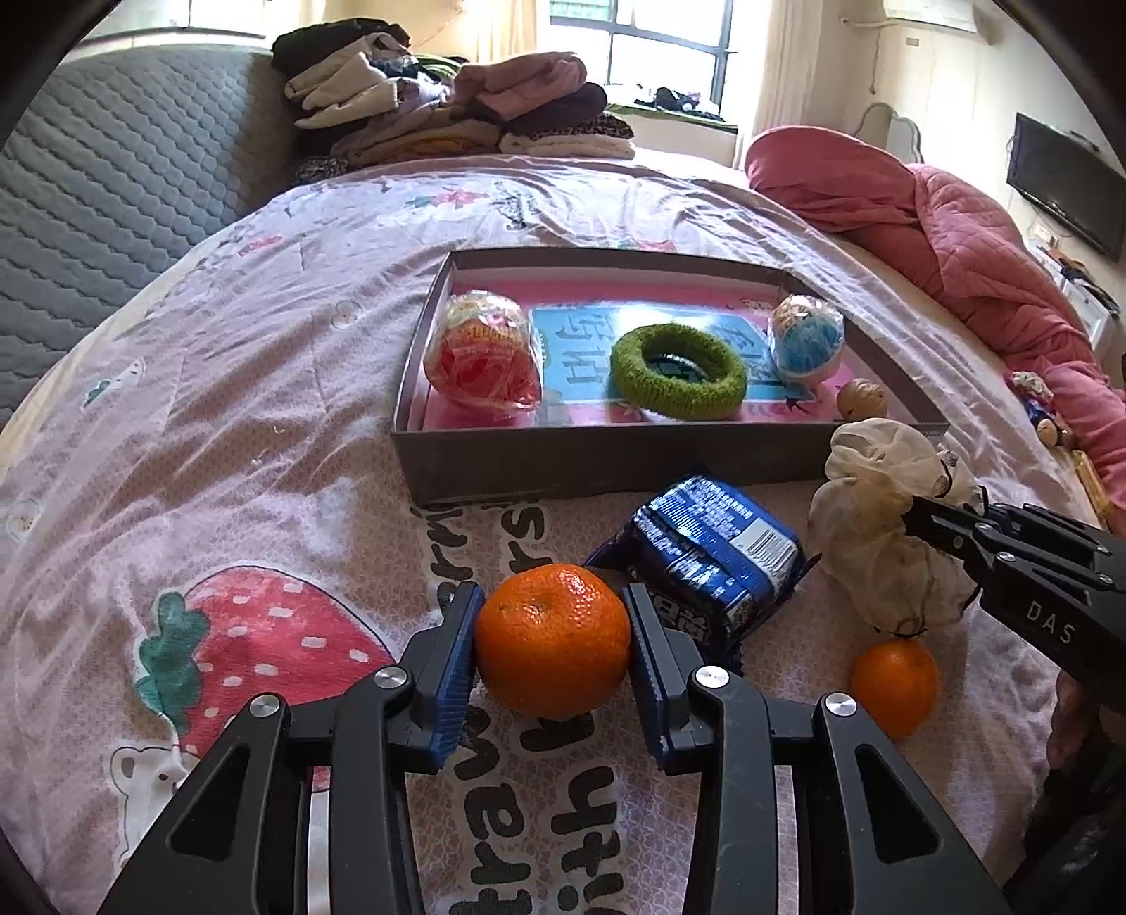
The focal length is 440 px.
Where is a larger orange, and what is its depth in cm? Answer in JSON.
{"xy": [553, 630], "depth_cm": 9.1}
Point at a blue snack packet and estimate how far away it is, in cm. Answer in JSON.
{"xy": [717, 564], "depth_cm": 12.3}
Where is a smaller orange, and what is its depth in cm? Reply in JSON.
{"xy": [893, 681], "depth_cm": 10.0}
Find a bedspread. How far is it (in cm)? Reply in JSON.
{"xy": [212, 532], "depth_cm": 14.9}
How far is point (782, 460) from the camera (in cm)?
17.7
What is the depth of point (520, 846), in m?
0.09
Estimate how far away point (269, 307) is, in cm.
28.6
